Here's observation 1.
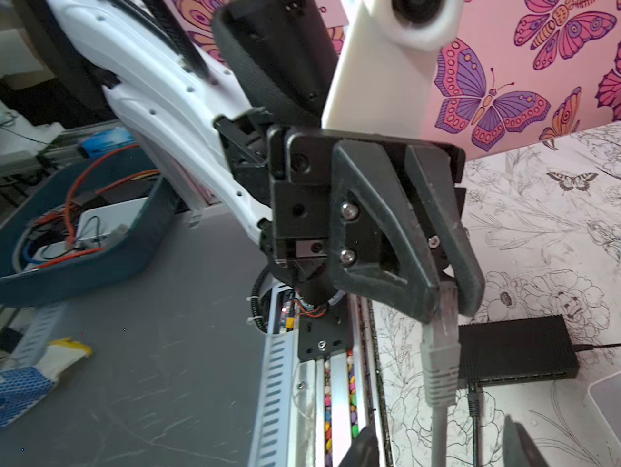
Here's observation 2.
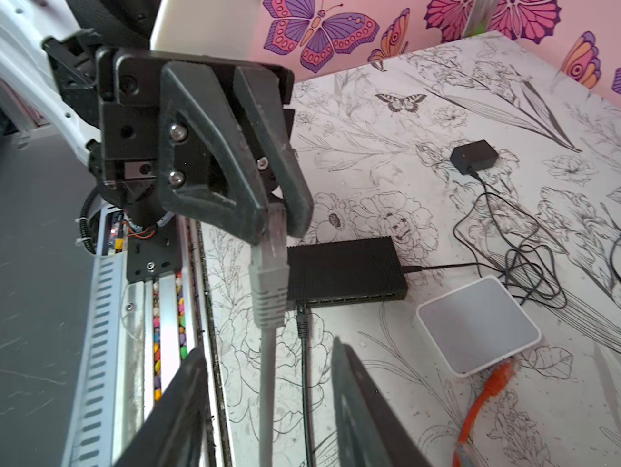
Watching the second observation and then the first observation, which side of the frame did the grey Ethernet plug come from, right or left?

left

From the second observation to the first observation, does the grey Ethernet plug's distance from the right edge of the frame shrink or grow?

shrink

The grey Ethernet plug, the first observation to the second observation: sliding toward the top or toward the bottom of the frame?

toward the top

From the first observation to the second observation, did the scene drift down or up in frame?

up

